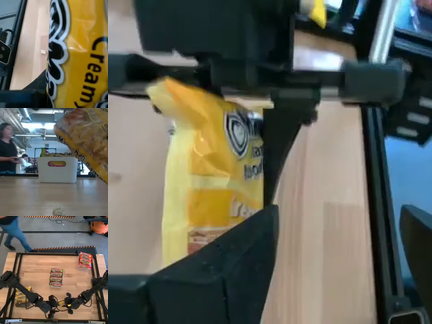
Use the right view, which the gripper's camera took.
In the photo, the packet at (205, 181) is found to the left of the gripper.
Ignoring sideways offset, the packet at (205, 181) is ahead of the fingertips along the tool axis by 1.6 cm.
